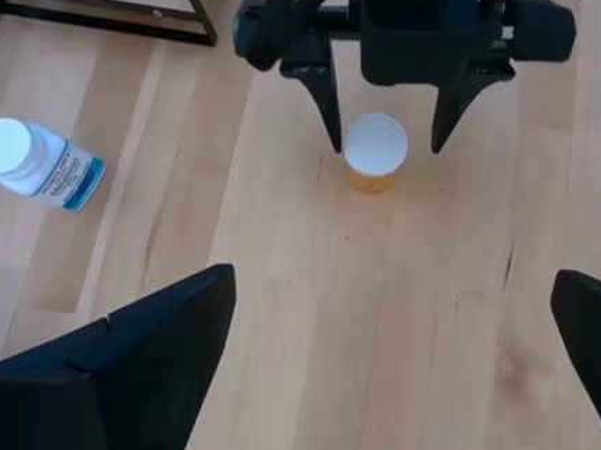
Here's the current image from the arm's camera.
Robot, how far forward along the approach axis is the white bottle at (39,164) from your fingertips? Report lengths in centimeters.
20.1 centimeters
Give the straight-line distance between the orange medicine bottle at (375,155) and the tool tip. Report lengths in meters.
0.208 meters
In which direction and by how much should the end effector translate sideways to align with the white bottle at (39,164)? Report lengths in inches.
left 9.0 inches
